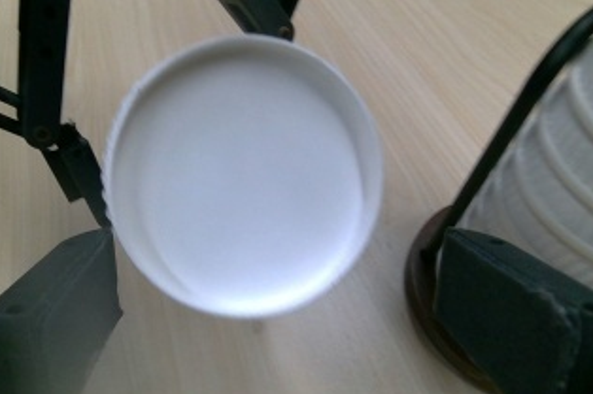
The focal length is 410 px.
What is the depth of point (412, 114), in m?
0.276
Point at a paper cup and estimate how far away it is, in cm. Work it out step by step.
Position in the image: (244, 155)
Edges: (243, 36), (243, 315)
Span in the image = 315 − 36 = 279 px
Actual span ≈ 5.9 cm
Distance = focal length × actual span / span in the image = 410 × 5.9 / 279 = 8.7 cm
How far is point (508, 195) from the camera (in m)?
0.140
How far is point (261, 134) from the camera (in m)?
0.091
